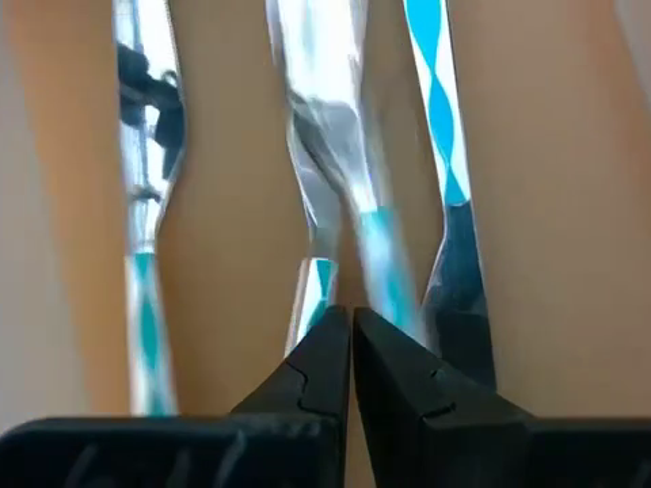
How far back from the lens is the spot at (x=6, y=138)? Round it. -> 12 centimeters.
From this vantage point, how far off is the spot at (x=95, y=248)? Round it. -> 12 centimeters.
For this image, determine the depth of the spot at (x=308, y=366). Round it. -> 7 centimeters.
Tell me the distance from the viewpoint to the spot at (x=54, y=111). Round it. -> 12 centimeters.
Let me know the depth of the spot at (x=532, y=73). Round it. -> 12 centimeters.
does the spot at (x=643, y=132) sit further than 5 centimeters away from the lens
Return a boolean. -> True
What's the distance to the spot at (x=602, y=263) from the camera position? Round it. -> 11 centimeters.
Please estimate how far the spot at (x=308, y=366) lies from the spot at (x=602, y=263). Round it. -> 9 centimeters.
